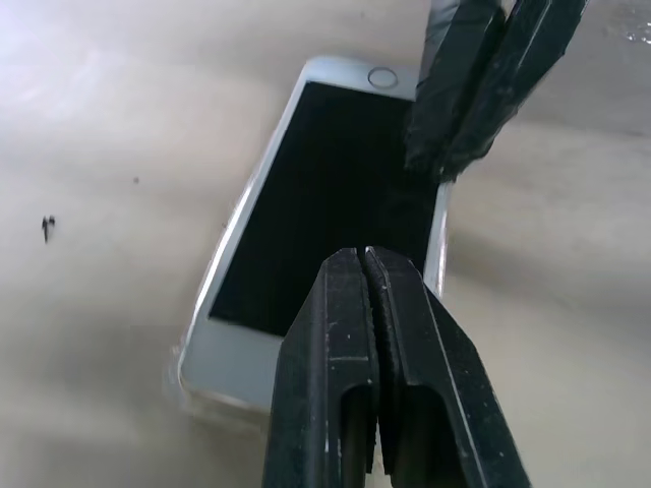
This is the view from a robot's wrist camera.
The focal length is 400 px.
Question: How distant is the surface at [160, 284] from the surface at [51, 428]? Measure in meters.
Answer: They're about 0.040 meters apart.

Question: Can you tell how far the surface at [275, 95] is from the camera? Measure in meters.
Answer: Its depth is about 0.140 meters.

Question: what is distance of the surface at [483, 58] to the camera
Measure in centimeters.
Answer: Depth: 9.4 centimeters.

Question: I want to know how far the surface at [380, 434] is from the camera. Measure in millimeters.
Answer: Its depth is about 63 millimeters.

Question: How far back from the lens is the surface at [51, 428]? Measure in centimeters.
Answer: Maybe 9.0 centimeters.

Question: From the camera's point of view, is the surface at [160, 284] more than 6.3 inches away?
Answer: No.

